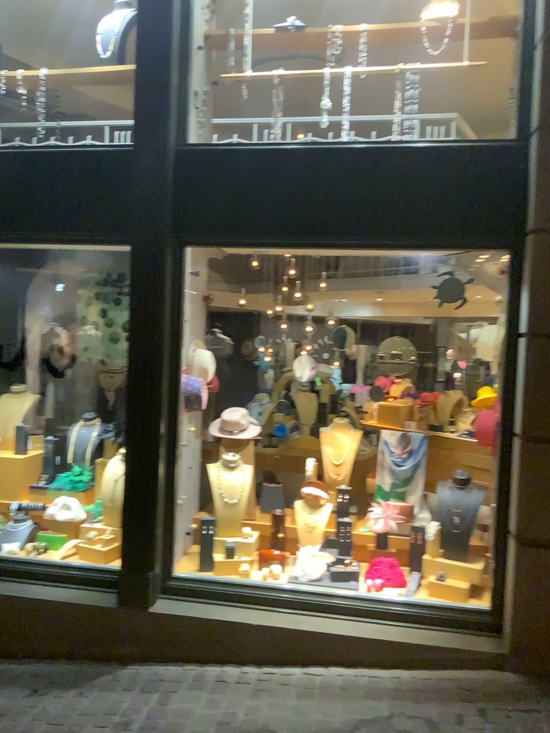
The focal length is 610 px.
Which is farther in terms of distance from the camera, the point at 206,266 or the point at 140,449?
the point at 206,266

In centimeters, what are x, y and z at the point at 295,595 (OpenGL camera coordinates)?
(11, -123, -316)

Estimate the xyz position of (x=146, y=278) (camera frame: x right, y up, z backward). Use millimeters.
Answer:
(-668, 423, -3191)

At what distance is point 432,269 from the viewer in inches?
122

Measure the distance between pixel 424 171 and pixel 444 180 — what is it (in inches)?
4.2

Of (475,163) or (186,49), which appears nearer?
(475,163)

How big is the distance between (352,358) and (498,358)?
2.34ft

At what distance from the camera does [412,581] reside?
331 centimetres

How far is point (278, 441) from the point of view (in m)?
3.91

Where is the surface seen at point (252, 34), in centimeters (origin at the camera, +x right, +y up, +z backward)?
(-13, 194, -365)

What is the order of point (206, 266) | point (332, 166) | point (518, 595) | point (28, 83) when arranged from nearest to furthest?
point (518, 595)
point (332, 166)
point (28, 83)
point (206, 266)

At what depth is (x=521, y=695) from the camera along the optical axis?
2.65 metres

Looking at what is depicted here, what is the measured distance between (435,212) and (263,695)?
7.86 feet

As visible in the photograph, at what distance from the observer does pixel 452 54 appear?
3.39 meters

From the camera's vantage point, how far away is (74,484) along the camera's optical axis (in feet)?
13.5

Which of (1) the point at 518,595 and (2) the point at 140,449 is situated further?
(2) the point at 140,449

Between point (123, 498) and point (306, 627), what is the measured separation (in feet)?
3.74

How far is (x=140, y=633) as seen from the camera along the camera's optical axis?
3139 millimetres

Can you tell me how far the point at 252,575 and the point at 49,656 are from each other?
114 cm

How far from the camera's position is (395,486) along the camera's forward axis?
13.0ft

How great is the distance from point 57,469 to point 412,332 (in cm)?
269

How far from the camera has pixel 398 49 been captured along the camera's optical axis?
3492mm

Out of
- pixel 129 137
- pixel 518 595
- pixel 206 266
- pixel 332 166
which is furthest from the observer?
pixel 206 266
